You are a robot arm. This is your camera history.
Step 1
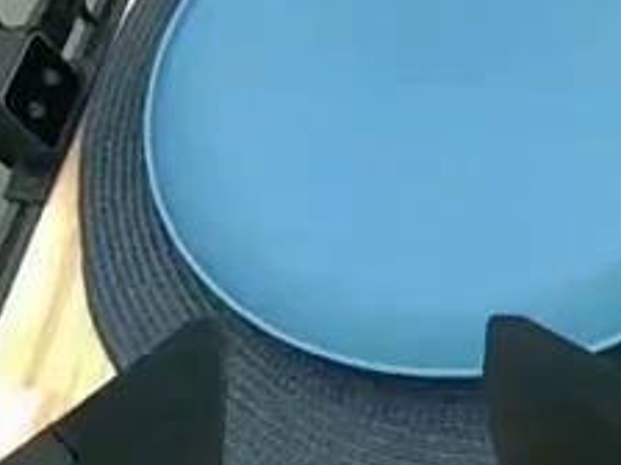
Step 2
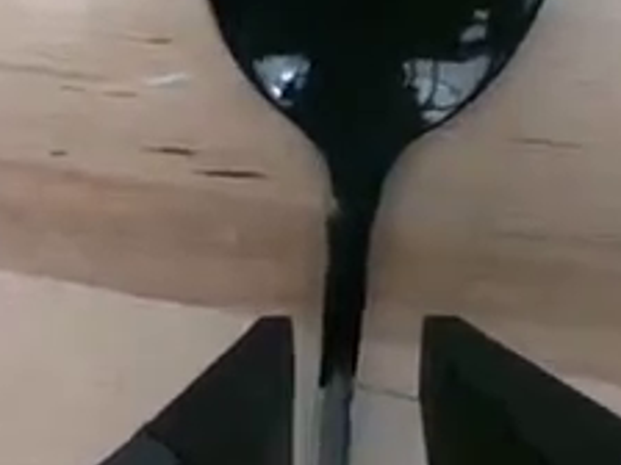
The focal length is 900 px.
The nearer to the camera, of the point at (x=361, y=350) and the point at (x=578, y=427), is the point at (x=578, y=427).
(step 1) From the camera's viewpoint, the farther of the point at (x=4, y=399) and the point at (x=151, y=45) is the point at (x=151, y=45).
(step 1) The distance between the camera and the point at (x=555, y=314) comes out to 311 millimeters.
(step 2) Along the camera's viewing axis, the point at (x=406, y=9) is 102 millimeters out.
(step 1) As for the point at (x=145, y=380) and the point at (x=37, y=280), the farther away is the point at (x=37, y=280).
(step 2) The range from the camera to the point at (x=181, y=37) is 108 millimeters.
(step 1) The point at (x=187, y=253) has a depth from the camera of 351 millimeters.
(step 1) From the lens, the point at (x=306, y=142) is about 379 millimeters away.
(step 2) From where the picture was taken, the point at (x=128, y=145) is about 113 millimeters away.
